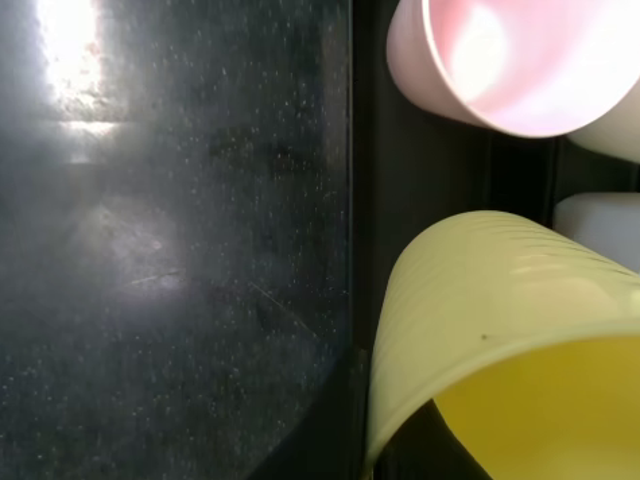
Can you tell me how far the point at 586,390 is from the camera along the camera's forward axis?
0.116 m

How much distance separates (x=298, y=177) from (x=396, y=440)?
0.515 ft

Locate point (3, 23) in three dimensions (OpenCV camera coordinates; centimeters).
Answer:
(-12.2, -8.3, 17.6)

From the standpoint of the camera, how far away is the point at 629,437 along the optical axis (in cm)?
10.9

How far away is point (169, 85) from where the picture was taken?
0.189 metres

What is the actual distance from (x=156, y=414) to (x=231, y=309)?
64 mm

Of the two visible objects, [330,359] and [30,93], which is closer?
[30,93]

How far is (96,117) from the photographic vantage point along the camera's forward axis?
18.8 centimetres

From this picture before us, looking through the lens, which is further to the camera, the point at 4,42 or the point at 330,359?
the point at 330,359

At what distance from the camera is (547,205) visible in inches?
8.38

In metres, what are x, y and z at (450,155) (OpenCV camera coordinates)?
(0.066, -0.042, 0.215)

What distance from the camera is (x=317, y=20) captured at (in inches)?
7.60

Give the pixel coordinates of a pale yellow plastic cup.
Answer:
[535,362]

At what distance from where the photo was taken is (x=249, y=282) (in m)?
0.213

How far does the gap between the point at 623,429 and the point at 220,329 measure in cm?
16.6

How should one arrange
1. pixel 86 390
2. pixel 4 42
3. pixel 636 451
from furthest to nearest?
pixel 86 390 → pixel 4 42 → pixel 636 451

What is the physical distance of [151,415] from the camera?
0.717 feet

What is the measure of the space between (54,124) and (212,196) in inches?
2.68
